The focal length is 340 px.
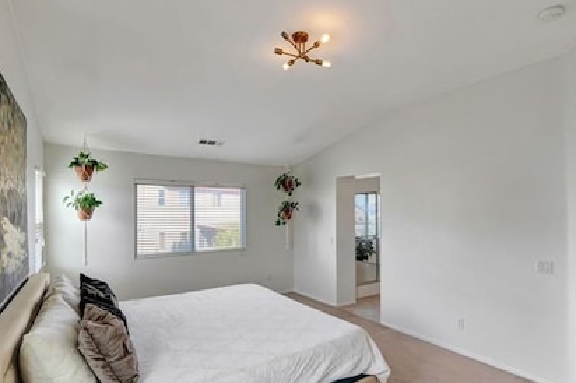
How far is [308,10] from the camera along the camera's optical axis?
2356 mm

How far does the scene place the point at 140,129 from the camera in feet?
13.9

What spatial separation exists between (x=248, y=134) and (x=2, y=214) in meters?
3.23

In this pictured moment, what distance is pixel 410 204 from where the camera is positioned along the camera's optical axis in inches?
165

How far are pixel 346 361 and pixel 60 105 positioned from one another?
11.7 ft

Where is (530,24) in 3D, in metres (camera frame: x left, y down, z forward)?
(-1.75, -1.20, 2.48)

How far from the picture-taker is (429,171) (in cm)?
397

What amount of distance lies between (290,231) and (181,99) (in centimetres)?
341

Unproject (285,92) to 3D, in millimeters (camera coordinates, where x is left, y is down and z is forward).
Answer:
(18, -1040, 3679)

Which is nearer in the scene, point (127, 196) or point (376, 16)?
point (376, 16)

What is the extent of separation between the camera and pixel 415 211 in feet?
13.5

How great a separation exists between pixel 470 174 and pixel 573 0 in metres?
1.71

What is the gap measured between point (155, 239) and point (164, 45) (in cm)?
332

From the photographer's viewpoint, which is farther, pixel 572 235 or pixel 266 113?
pixel 266 113

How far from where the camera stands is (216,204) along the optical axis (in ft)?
18.9

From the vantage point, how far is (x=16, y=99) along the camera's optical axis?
7.49 feet

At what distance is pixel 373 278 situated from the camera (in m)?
6.36

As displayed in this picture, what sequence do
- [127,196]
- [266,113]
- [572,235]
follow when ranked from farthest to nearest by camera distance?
[127,196], [266,113], [572,235]

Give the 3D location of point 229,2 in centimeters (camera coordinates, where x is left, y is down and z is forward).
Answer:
(37, -122, 227)

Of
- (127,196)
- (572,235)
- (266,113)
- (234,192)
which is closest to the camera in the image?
(572,235)

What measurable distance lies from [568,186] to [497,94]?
3.62ft

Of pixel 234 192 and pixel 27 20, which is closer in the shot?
pixel 27 20

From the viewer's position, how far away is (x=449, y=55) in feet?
9.73
